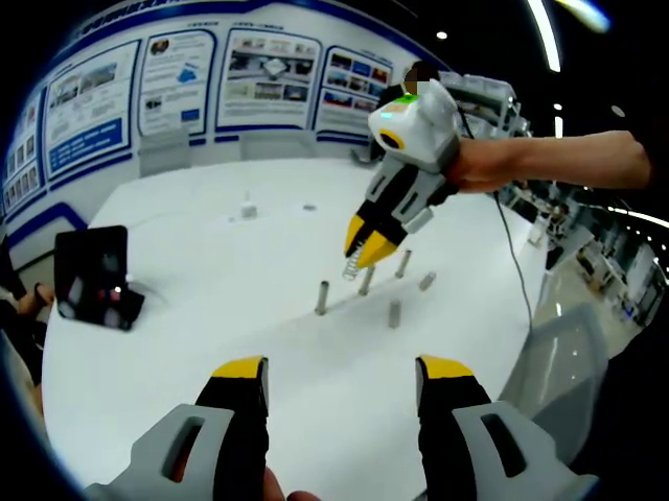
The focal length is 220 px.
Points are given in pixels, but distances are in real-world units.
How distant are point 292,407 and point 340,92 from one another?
259.9 centimetres

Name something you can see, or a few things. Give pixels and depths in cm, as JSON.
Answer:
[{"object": "spring", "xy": [355, 252], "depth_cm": 24.6}]

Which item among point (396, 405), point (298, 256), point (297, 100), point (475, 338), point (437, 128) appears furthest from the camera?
point (297, 100)

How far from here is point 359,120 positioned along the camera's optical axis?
2.288 meters

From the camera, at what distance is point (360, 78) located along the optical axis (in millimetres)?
1914

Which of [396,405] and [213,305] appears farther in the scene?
[213,305]

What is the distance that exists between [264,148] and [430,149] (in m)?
1.017

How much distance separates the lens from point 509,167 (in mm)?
171

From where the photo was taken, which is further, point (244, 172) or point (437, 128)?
point (244, 172)

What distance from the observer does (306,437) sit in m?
0.167

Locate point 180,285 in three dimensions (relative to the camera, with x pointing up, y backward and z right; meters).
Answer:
(-0.048, -0.290, -0.254)

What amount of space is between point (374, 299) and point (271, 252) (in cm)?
20.7

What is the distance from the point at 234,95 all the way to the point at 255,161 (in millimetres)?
1208

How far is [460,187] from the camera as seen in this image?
22.0 cm

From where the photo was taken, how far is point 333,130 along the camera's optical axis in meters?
2.219

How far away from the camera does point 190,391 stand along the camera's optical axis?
0.565 ft

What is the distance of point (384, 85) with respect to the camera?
6.901 ft

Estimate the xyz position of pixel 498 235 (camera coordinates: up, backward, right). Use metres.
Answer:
(0.085, -0.745, 0.662)
